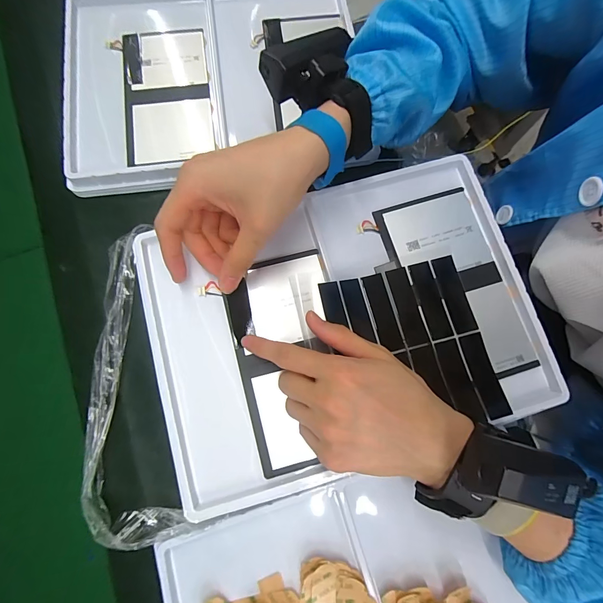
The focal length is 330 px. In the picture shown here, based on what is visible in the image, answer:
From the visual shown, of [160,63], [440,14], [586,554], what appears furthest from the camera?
[160,63]

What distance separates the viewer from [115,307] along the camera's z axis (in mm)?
301

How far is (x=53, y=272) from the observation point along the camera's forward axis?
1.099 feet

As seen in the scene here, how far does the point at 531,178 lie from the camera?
30.8cm

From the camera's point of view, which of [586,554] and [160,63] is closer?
[586,554]

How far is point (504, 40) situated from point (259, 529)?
1.493 feet

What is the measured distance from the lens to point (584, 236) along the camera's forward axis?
0.835 ft

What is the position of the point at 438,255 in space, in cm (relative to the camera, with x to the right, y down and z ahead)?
(12.4, -4.2, 30.2)

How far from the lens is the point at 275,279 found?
11.64 inches

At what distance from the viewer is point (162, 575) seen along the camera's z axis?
0.878ft

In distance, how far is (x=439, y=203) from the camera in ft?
1.038

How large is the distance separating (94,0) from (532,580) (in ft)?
2.279

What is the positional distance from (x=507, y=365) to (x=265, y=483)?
225 mm

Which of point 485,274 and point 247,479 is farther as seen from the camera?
point 485,274

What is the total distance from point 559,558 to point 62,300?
1.480 feet

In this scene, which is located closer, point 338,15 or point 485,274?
point 485,274

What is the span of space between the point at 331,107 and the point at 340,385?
0.674ft

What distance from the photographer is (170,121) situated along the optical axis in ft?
1.406

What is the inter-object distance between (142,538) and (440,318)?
301mm

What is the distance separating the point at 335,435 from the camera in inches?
8.72

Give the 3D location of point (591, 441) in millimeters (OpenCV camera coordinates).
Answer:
(279, 135, 320)

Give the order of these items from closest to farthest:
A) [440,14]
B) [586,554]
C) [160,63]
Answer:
[586,554]
[440,14]
[160,63]

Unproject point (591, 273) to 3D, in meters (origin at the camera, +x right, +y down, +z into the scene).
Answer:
(0.208, -0.020, 0.239)
